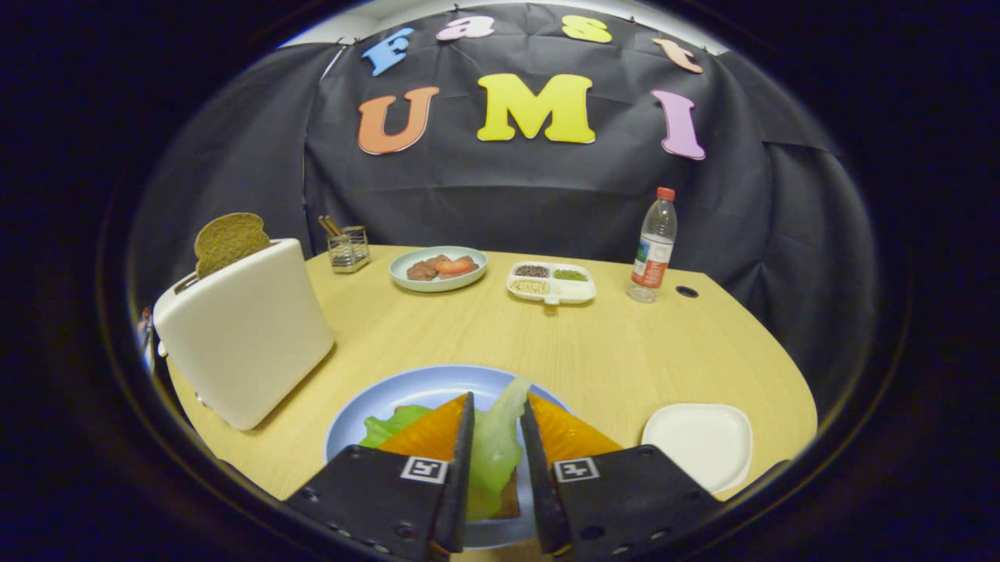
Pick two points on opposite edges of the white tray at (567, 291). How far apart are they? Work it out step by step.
Actual size ≈ 16.6 cm
Edge pixels: (507, 279), (595, 287)
Size in the image = √((595 - 507)² + (287 - 279)²) = 88 px
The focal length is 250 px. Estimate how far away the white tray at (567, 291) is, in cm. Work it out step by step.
Depth = focal length × actual size / size in the image = 250 × 16.6 / 88 = 47.2 cm
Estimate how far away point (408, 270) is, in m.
0.50
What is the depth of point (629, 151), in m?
0.59
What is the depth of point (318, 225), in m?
0.79
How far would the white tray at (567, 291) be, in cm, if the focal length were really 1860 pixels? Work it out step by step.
Depth = focal length × actual size / size in the image = 1860 × 16.6 / 88 = 350.9 cm
